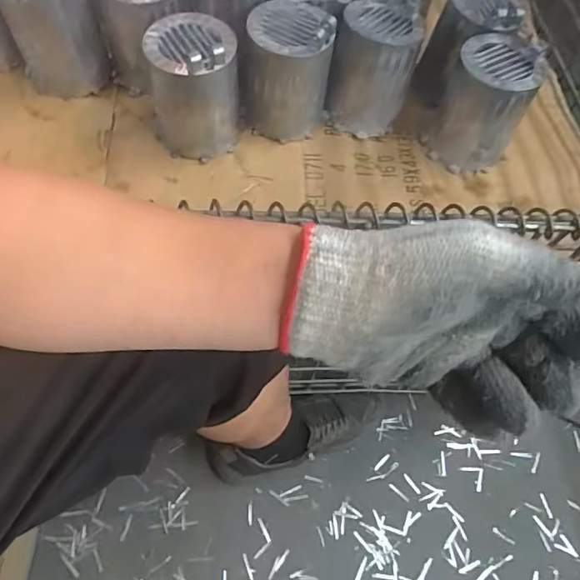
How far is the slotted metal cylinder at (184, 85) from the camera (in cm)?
52.3
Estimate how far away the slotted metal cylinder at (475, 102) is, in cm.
53.6
